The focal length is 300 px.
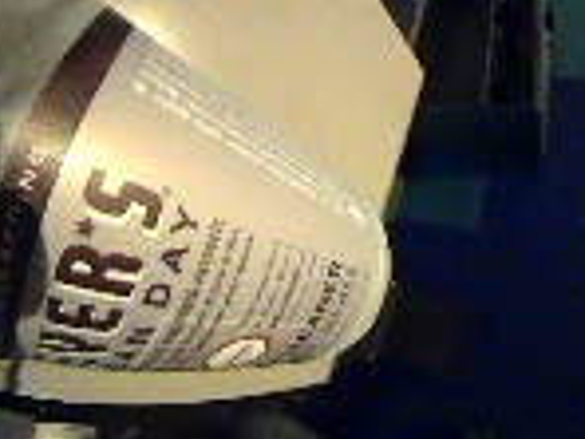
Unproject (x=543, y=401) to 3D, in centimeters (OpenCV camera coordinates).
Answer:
(106.8, 85.3, 89.2)

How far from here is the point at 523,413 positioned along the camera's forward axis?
0.94m

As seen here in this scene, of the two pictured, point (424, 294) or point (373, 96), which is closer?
point (373, 96)

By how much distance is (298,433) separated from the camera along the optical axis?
4.905 ft

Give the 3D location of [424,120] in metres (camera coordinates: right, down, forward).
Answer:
(0.539, -0.414, 1.111)

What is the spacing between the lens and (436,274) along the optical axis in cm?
145.1

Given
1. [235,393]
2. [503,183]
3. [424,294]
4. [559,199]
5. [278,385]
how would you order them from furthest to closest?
[424,294], [503,183], [559,199], [278,385], [235,393]

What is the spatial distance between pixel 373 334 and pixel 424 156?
3.170ft

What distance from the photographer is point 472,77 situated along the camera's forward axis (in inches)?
45.87

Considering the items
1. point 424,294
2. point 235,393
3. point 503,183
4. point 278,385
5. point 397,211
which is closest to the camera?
point 235,393

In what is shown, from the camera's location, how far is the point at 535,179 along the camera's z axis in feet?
3.75

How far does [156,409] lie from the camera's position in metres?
1.35

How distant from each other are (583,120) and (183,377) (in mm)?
1846

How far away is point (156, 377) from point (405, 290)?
56.03 inches

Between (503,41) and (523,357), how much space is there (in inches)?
58.85

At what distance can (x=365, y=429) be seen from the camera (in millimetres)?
1505

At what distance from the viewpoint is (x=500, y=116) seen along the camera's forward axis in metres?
0.90

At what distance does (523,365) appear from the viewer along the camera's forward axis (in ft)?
3.31

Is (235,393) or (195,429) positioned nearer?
(235,393)

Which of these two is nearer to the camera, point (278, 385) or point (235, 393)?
point (235, 393)

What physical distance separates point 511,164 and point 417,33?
803 mm

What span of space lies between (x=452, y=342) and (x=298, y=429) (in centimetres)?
100.9

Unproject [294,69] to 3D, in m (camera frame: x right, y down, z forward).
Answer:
(-0.004, -0.238, 0.445)
